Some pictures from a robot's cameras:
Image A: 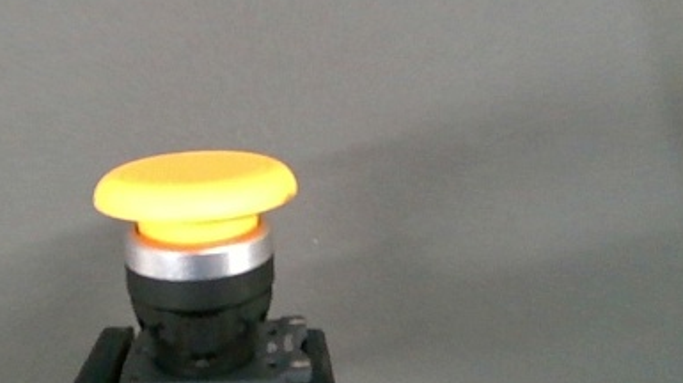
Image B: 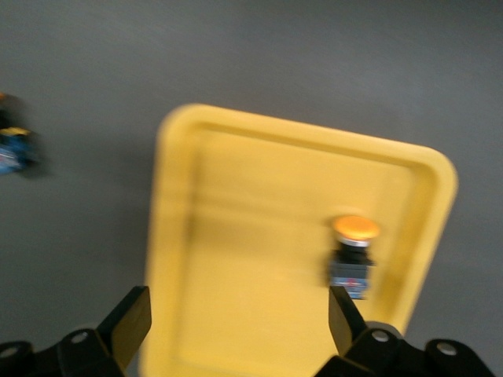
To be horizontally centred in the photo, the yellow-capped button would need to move left.
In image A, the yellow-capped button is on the left.
